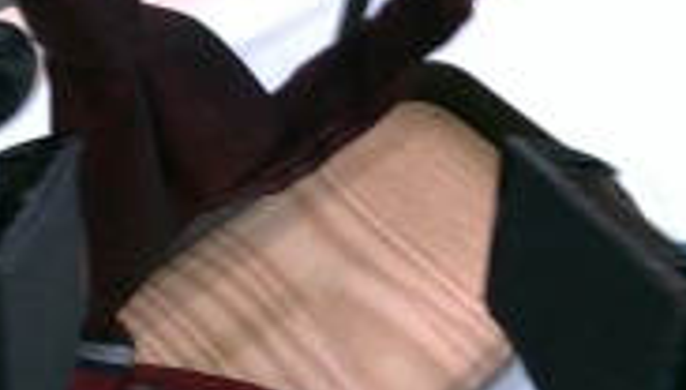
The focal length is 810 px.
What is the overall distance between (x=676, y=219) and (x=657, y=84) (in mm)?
71

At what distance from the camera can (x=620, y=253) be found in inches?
3.24

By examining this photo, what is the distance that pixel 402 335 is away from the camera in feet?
0.869

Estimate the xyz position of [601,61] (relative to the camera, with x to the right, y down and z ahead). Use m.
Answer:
(0.109, -0.058, 0.370)

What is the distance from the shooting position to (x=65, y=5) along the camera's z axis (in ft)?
0.322

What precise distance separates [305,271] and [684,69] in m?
0.206

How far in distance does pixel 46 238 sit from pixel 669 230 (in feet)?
0.926

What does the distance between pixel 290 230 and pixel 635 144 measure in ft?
0.497

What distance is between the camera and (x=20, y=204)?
7.8 cm

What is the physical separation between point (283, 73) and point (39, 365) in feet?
0.864

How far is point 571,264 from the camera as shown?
91 mm

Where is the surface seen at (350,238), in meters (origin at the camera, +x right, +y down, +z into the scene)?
(0.001, 0.014, 0.281)

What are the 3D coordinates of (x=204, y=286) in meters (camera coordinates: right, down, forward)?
(-0.045, 0.029, 0.258)

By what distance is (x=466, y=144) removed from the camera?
31.5cm

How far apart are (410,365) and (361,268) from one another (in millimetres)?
36

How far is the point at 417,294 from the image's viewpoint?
0.900 feet

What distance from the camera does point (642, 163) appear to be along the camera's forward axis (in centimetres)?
33.8

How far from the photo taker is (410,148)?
0.309 m
